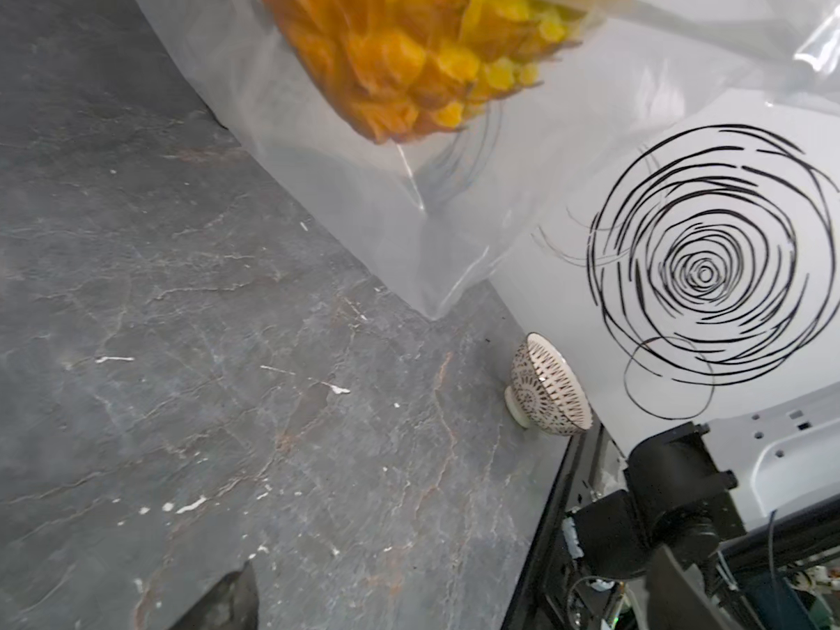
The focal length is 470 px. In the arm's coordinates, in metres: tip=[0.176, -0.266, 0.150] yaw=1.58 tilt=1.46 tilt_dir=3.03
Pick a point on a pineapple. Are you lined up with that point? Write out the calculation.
Pineapple: at (416, 42)
Where the gripper would land, going straight down: below the picture
Error right in the picture ≈ -0.064 m
Error up in the picture ≈ 0.097 m
Picture right, in the arm's axes = (cos(yaw), sin(yaw)) = (cos(1.58), sin(1.58)) = (-0.009, 1.000)
Picture up, in the arm's axes = (-sin(yaw), cos(yaw)) = (-1.000, -0.009)
Move = error right · picture right + error up · picture up = -0.064 · (-0.009, 1.000) + 0.097 · (-1.000, -0.009) = (-0.096, -0.065) m
Target = tip + move = (0.176, -0.266) + (-0.096, -0.065) = (0.080, -0.331) m
Distance to move = √((-0.096)² + (-0.065)²) = 0.116 m
Lined up (within 0.02 m)? 0.116 ≥ 0.02, so no
